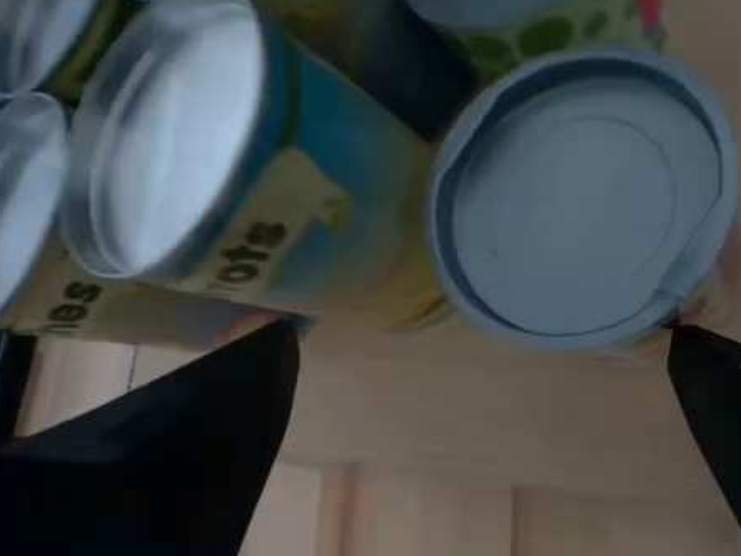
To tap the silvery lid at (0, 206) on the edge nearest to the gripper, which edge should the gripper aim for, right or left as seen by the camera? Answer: Right
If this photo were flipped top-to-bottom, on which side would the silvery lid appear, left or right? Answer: Left
